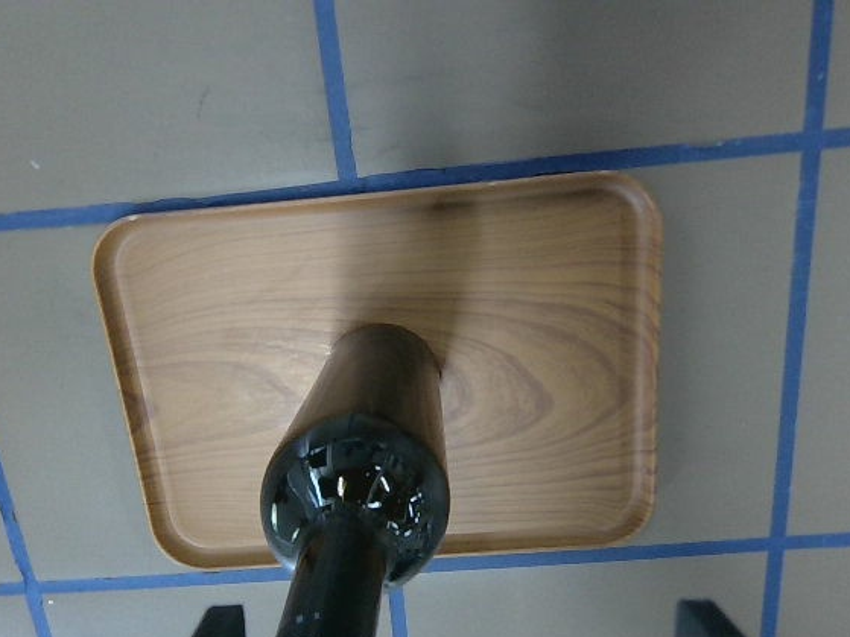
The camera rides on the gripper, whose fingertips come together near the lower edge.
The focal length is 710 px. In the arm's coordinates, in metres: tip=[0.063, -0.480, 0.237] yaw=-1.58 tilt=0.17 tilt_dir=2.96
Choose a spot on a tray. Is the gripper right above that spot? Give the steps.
Tray: at (526, 280)
Spot straight below the gripper: (437, 346)
Error right in the image ~ 0.050 m
Error up in the image ~ 0.037 m
Image right, in the arm's axes = (cos(yaw), sin(yaw)) = (cos(-1.58), sin(-1.58)) = (-0.009, -1.000)
Image up, in the arm's axes = (-sin(yaw), cos(yaw)) = (1.000, -0.009)
Move = error right * image right + error up * image up = 0.050 * (-0.009, -1.000) + 0.037 * (1.000, -0.009) = (0.037, -0.050) m
Target = tip + move = (0.063, -0.480) + (0.037, -0.050) = (0.100, -0.530) m
Length of the move = sqrt(0.037**2 + (-0.050)**2) = 0.062 m
Lined up (within 0.02 m)? 0.062 >= 0.02, so no
